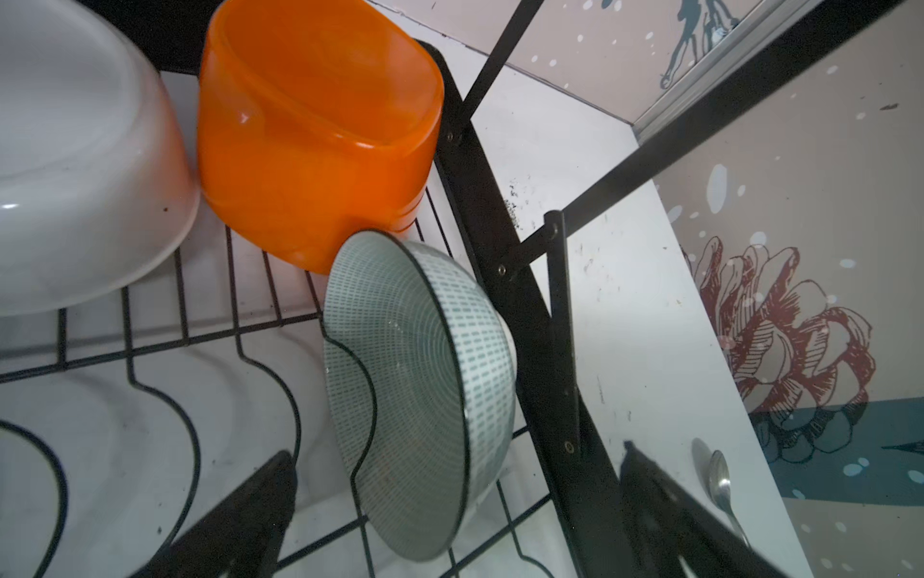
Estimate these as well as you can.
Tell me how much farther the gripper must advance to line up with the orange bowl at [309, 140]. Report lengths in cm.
6.5 centimeters.
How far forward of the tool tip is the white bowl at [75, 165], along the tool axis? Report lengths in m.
0.044 meters.
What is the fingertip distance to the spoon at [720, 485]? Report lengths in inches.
12.1 inches.
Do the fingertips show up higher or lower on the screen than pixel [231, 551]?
Higher.
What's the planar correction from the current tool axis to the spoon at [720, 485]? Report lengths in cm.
Right 22.3 centimeters / down 17.9 centimeters.
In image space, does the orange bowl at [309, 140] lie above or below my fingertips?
Above.
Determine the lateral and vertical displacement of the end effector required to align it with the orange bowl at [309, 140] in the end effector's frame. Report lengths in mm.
Left 52 millimeters / up 78 millimeters.
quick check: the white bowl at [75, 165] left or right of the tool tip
Left.
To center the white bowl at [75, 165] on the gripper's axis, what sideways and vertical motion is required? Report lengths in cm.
Left 11.7 centimeters / up 7.3 centimeters.
